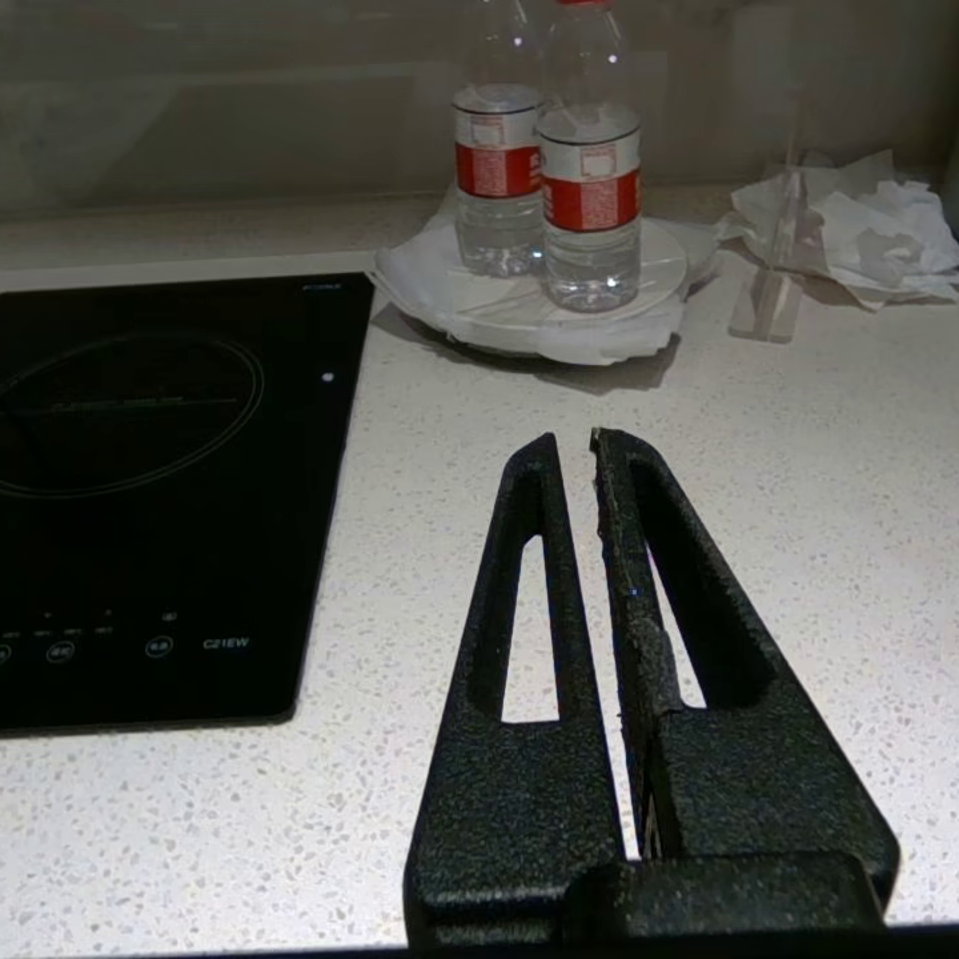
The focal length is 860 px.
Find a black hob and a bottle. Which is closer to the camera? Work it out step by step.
Black hob: at (41, 568), depth ≈ 44.7 cm
Bottle: at (592, 131), depth ≈ 50.8 cm
Compare the depths: 44.7 < 50.8
Closer: black hob
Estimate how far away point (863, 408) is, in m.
0.542
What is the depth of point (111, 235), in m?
0.728
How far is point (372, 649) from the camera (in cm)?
40.5
